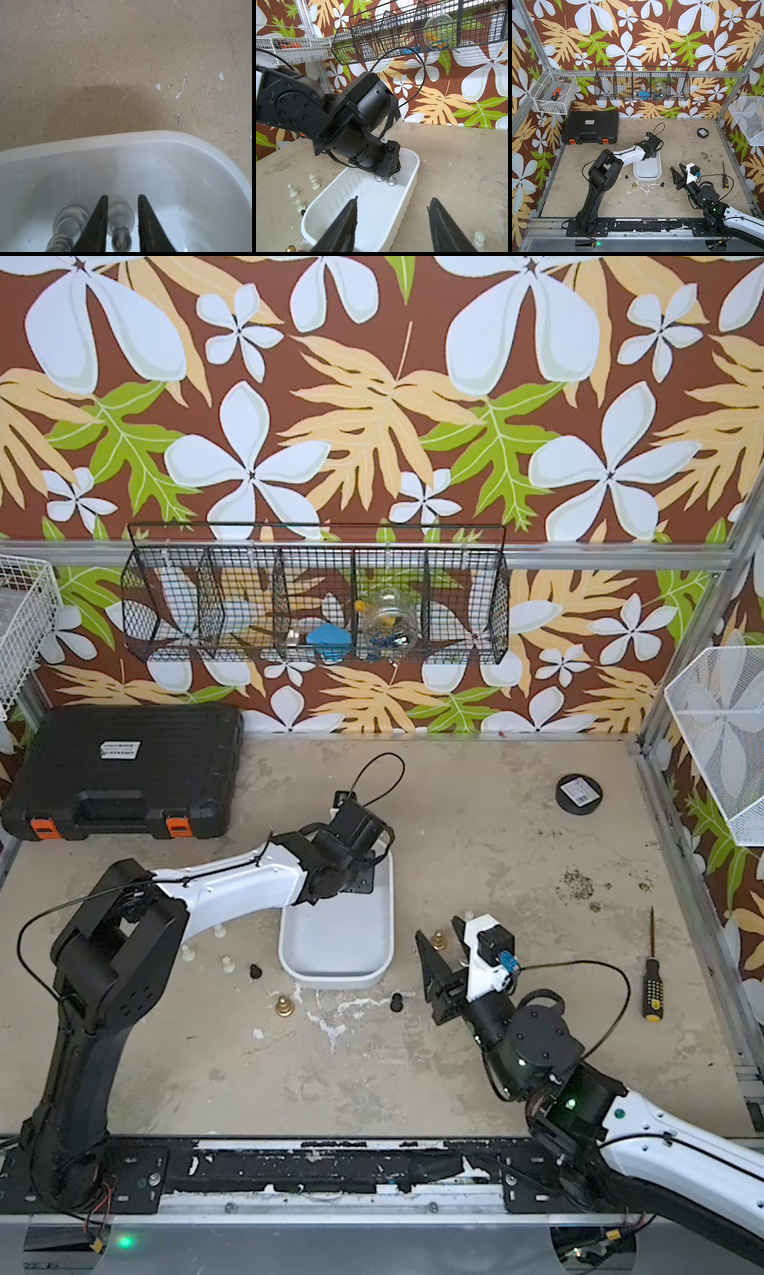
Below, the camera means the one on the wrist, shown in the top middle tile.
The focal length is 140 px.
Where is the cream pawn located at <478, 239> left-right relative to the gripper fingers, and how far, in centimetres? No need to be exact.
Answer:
12 centimetres right to line up with the cream pawn located at <478, 239>.
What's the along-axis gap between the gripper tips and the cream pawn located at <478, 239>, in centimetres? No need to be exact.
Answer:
Around 5 centimetres to go.
